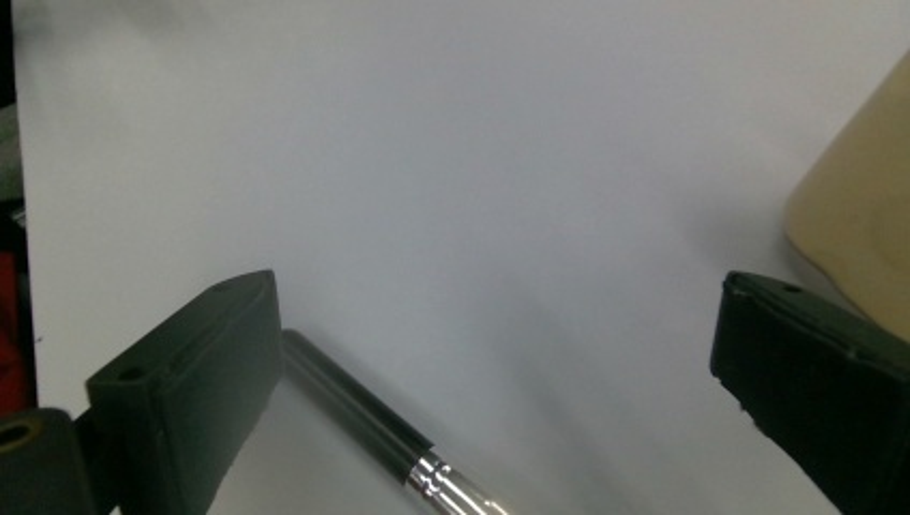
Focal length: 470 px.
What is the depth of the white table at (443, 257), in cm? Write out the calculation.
True span ~ 36.1 cm
Edge pixels: (31, 257), (801, 257)
Apparent span = 801 - 31 = 770 px
Distance from the camera = focal length * true span / apparent span = 470 * 36.1 / 770 = 22.0 cm
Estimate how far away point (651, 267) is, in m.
0.20
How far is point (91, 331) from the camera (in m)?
0.21
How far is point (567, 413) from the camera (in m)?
0.17
